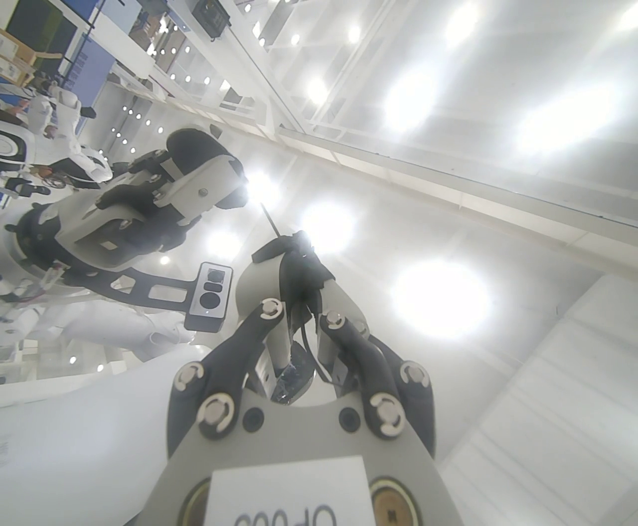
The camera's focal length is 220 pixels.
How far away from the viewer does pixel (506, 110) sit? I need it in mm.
~2272mm

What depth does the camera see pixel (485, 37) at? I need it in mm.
~2546mm

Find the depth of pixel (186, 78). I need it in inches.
~211.3in

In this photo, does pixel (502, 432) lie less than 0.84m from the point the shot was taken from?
No

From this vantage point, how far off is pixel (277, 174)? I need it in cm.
~406.6cm

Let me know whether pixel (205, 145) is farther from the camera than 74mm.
Yes

